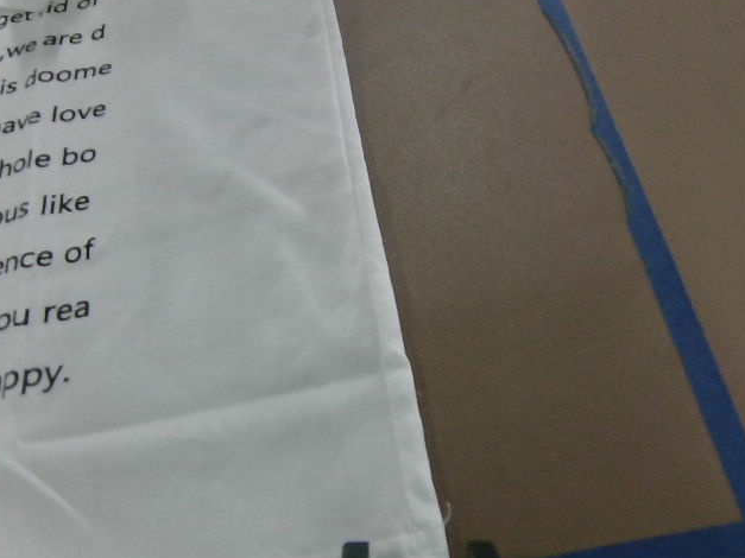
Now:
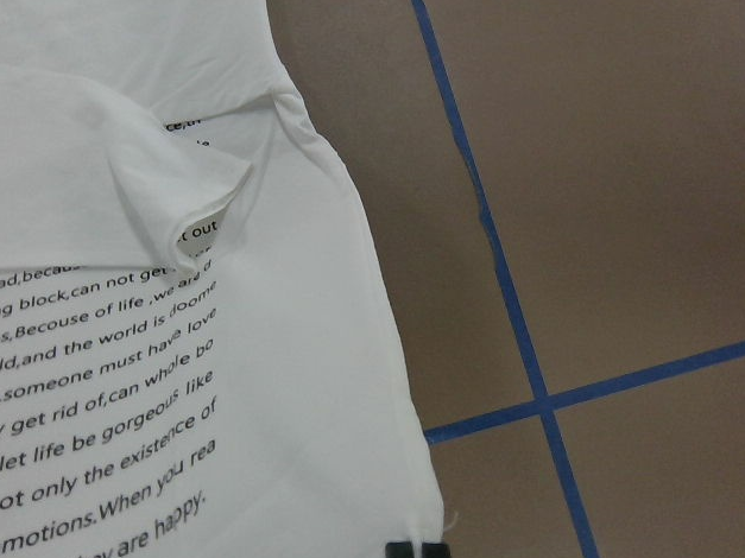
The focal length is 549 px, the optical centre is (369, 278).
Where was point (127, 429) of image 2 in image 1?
out of view
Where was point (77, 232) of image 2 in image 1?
out of view
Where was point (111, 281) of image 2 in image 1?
out of view
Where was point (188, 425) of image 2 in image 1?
out of view
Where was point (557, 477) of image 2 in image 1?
out of view
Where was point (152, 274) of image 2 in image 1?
out of view
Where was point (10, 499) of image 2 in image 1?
out of view
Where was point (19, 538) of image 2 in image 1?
out of view
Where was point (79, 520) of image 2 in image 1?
out of view
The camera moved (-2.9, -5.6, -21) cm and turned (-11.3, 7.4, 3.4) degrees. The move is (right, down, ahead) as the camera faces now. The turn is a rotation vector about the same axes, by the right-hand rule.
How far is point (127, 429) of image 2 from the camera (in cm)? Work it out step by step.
Same point in image 1: out of view, so can't triangulate
Estimated depth ≈ 31.8 cm
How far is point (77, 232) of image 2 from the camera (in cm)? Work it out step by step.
Same point in image 1: out of view, so can't triangulate
Estimated depth ≈ 36.8 cm
